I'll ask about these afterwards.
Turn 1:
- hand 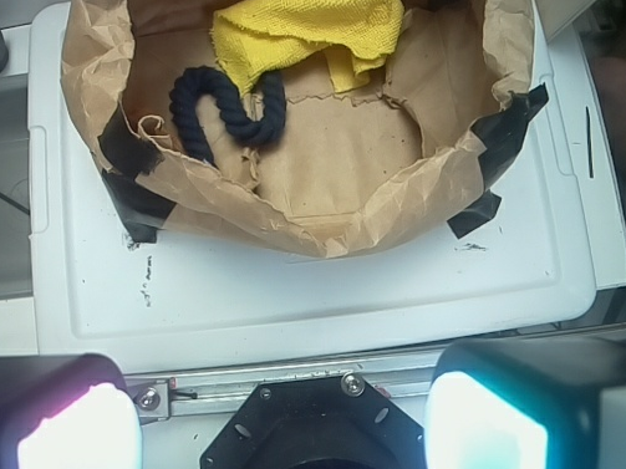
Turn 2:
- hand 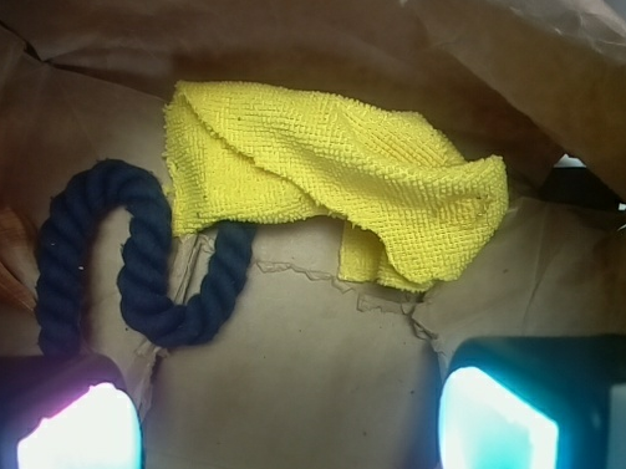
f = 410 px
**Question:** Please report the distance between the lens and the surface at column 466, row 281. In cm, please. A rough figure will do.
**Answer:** roughly 18 cm

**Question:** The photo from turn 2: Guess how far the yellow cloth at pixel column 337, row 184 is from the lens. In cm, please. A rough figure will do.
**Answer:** roughly 15 cm

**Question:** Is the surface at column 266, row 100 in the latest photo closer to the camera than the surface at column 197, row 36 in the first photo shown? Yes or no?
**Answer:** yes

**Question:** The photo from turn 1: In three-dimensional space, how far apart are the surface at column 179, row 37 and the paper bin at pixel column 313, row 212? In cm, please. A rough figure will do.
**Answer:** roughly 18 cm

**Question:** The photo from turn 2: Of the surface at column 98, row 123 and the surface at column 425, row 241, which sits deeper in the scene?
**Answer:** the surface at column 98, row 123

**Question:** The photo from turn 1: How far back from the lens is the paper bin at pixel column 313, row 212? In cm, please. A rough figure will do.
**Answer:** roughly 29 cm

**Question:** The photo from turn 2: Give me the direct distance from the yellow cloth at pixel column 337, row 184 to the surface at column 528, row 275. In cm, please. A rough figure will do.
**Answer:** roughly 9 cm

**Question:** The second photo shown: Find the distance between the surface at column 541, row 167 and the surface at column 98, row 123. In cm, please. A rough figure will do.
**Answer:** roughly 19 cm

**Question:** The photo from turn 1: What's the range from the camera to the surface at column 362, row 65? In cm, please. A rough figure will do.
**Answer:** roughly 29 cm

